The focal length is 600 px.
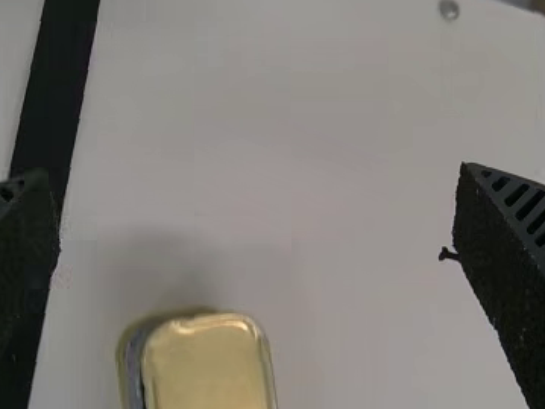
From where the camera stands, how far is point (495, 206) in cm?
10.1

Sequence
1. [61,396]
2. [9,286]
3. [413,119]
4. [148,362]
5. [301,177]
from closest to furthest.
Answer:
[9,286] < [148,362] < [61,396] < [301,177] < [413,119]

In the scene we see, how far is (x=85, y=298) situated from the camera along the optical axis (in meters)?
0.26

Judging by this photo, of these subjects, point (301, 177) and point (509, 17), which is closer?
point (301, 177)

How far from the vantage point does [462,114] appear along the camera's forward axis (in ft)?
1.17

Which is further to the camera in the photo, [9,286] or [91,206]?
[91,206]

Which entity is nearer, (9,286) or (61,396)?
(9,286)

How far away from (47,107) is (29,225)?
0.18m

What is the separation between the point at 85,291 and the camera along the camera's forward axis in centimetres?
26.3

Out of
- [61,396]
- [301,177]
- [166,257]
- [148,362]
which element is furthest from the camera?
[301,177]

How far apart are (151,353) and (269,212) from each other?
0.10 metres

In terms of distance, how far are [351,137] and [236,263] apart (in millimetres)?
96

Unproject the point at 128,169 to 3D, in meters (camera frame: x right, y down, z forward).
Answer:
(-0.067, -0.016, 0.281)

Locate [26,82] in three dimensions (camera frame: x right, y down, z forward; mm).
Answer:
(-112, -56, 274)

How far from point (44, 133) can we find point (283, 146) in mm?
115

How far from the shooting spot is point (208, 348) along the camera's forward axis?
228 mm

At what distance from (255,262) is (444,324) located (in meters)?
0.11

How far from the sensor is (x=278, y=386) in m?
0.28

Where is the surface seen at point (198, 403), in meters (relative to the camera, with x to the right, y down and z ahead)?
(-0.027, 0.073, 0.221)

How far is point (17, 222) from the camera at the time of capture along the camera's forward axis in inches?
4.23

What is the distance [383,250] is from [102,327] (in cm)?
14.7

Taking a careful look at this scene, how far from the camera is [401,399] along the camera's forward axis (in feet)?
1.00

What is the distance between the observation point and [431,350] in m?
0.32
